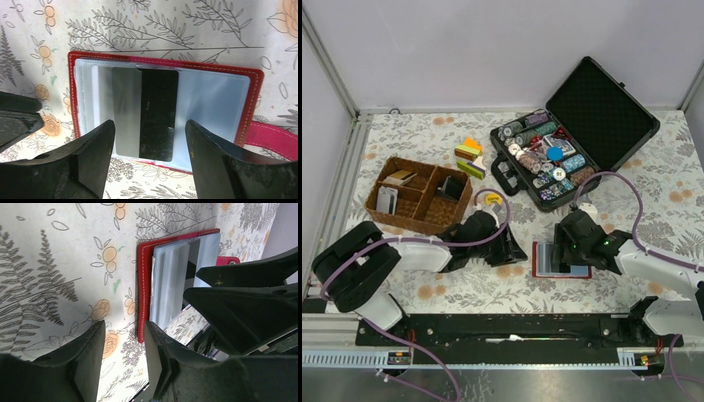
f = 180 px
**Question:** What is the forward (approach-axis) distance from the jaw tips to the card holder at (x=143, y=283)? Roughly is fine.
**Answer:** 0.04 m

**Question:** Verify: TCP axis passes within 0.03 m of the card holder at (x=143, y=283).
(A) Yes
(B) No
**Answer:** (A)

